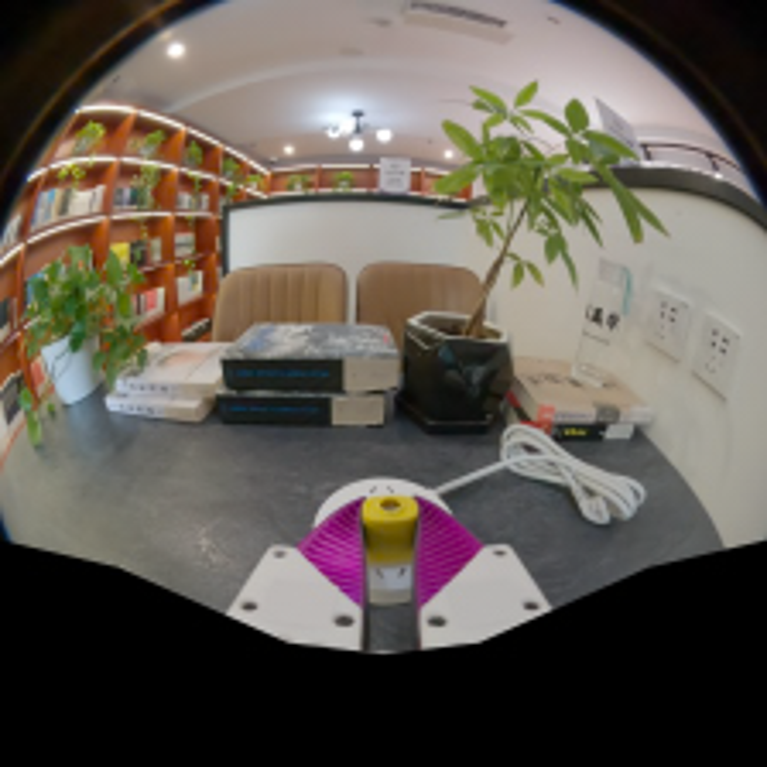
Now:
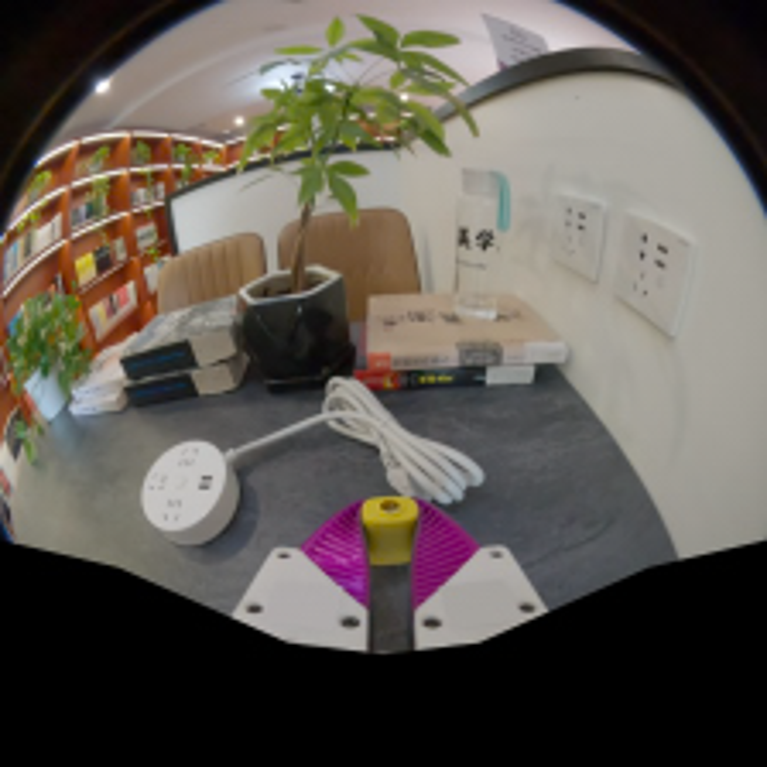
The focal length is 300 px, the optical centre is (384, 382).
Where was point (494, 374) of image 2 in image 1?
[611, 431]
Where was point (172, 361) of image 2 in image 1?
[309, 379]
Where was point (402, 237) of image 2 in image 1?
[475, 300]
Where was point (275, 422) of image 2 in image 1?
[450, 464]
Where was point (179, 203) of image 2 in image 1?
[237, 216]
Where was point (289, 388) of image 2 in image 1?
[450, 431]
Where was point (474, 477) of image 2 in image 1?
[641, 497]
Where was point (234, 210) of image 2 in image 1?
[295, 239]
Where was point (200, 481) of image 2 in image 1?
hidden
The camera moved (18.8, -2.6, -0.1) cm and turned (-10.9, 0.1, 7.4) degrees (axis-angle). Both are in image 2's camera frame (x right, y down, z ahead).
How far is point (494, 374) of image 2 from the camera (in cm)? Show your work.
Match in image 1: (611, 431)
Lens distortion: too large to triangulate
Depth by eye ≈ 32.1 cm
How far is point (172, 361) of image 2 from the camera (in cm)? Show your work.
Match in image 1: (309, 379)
Lens distortion: too large to triangulate
Depth by eye ≈ 31.5 cm
